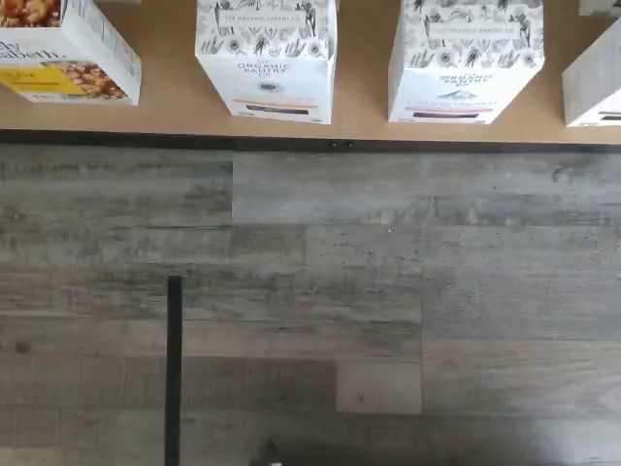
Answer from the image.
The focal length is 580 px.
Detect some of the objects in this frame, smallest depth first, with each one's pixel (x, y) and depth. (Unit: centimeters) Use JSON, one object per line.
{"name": "white patterned box", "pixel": [452, 61], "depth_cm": 51.3}
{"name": "white patterned box", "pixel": [271, 59], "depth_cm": 52.1}
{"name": "yellow and white food box", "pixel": [51, 50], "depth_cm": 54.8}
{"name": "plain white box", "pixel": [592, 84], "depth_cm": 60.3}
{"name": "black strip", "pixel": [172, 409], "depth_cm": 74.3}
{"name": "black strip", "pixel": [69, 138], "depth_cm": 75.3}

